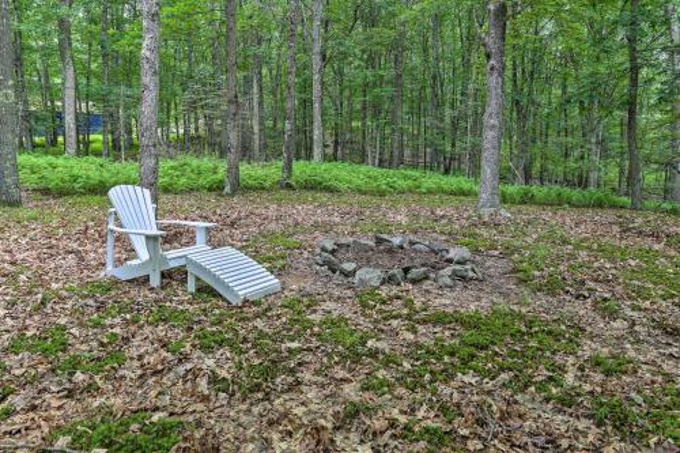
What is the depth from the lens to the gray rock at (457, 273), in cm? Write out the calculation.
Edges: (441, 271), (473, 273)
Actual span parallel to the image plane ≈ 40.4 cm
Span in pixels = √((473 - 441)² + (273 - 271)²) = 32 px
Focal length ≈ 470 px
Distance from the camera = focal length · actual span / span in pixels = 470 · 40.4 / 32 = 593.4 cm
